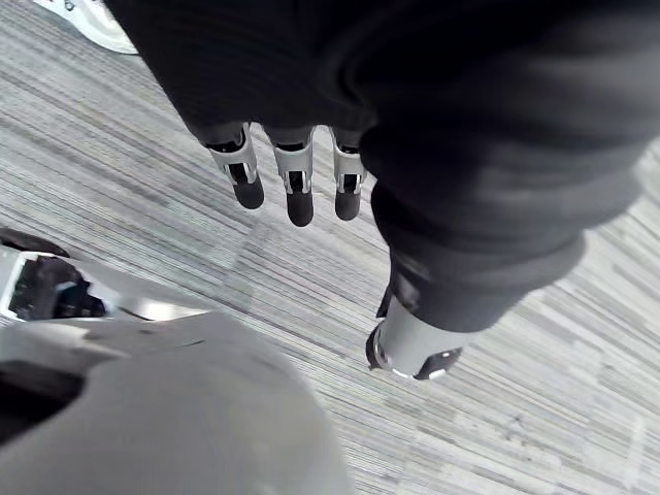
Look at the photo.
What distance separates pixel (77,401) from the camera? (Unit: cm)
12.2

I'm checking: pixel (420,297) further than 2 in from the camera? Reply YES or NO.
YES

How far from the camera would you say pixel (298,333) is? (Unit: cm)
55.7

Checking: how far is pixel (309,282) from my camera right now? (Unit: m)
0.571

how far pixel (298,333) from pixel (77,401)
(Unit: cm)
44.3

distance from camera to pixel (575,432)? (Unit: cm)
75.9

